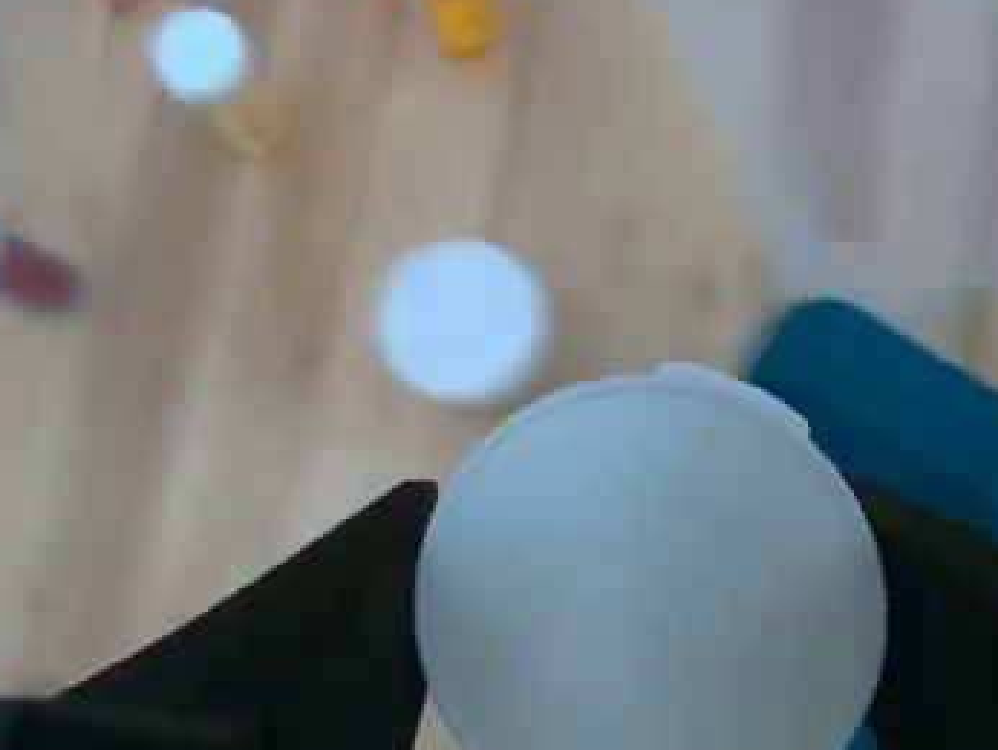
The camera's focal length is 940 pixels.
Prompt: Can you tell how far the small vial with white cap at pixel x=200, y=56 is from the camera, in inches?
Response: 10.5 inches

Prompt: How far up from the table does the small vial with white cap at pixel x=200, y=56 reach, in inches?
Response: 2.4 inches

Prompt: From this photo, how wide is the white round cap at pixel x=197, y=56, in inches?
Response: 1.1 inches

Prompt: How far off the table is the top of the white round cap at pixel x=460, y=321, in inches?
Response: 2.7 inches

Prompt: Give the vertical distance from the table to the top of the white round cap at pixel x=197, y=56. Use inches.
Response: 2.4 inches

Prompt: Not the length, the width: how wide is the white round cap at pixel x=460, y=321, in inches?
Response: 1.9 inches

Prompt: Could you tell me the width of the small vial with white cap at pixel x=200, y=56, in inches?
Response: 0.9 inches

